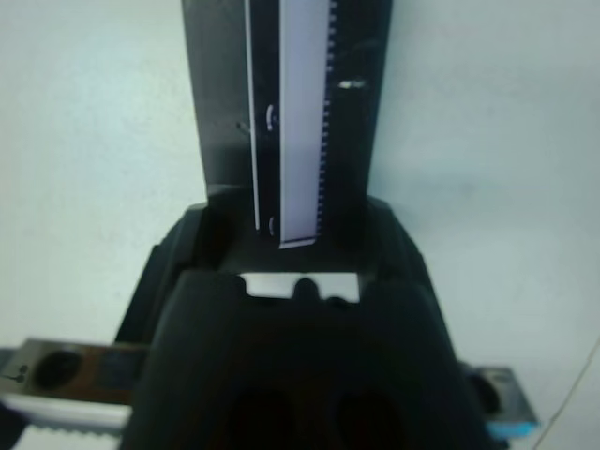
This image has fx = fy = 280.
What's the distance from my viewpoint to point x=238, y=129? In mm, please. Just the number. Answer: 88
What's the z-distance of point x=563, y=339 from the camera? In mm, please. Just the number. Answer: 151
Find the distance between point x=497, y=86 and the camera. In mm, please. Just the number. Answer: 114
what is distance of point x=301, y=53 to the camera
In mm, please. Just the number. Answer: 78
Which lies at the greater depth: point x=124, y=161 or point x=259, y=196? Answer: point x=124, y=161
